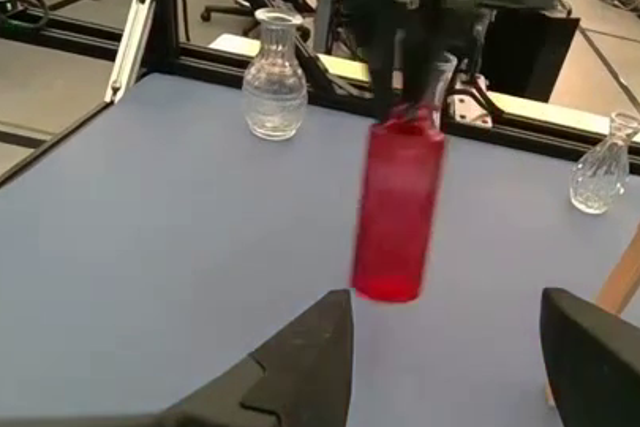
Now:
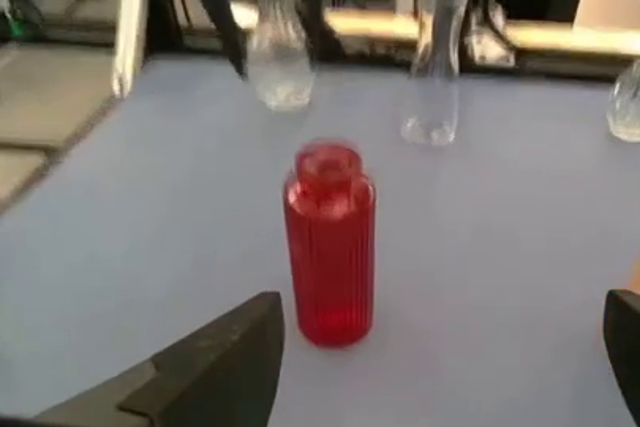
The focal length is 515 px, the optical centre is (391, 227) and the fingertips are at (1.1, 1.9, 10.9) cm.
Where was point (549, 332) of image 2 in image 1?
[494, 376]
